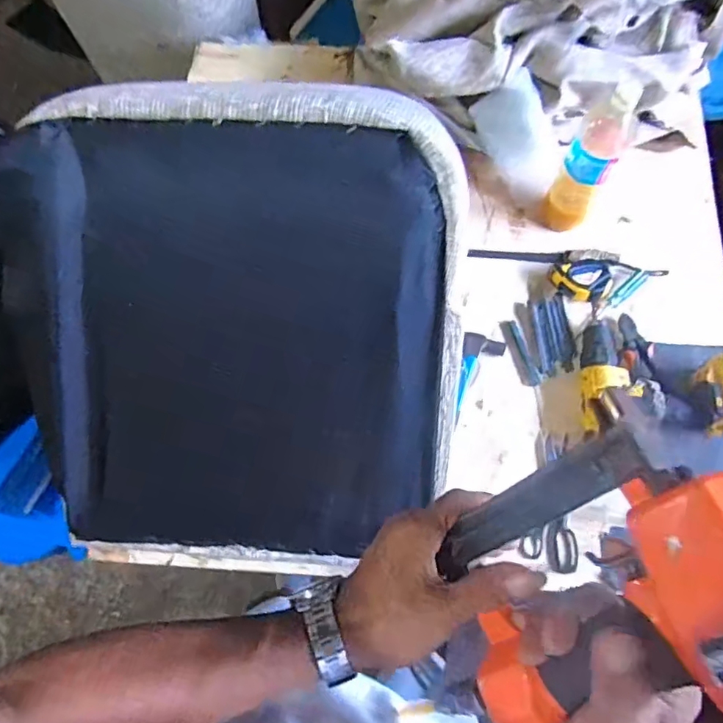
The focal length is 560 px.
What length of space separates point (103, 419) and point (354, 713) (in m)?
0.445

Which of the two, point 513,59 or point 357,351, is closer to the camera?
point 357,351

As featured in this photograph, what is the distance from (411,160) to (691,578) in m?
0.408

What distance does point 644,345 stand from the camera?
33.11 inches

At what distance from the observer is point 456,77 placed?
33.95 inches

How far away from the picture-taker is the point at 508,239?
3.124ft

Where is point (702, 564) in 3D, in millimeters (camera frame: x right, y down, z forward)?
(152, 90, 243)

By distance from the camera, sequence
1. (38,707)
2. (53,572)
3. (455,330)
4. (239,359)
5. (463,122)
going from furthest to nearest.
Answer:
(53,572) → (463,122) → (239,359) → (455,330) → (38,707)

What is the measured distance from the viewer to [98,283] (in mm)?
600

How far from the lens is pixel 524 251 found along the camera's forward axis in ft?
3.120

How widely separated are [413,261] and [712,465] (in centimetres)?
59.1

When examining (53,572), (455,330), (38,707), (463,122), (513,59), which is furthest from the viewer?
(53,572)

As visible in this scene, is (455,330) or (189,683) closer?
(189,683)

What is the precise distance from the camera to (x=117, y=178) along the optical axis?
0.555 metres

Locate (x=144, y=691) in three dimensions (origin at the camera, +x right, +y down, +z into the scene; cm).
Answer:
(-12.3, 18.7, 31.9)

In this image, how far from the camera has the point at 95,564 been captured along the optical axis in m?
1.302

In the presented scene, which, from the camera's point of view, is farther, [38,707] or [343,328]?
[343,328]

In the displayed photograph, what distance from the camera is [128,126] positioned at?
1.757 feet

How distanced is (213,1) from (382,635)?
1.211 meters

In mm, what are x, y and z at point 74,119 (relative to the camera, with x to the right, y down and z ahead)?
(-269, -227, 530)

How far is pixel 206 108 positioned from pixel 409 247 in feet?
0.752

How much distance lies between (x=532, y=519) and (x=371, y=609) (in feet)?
0.378

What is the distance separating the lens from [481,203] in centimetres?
94.9
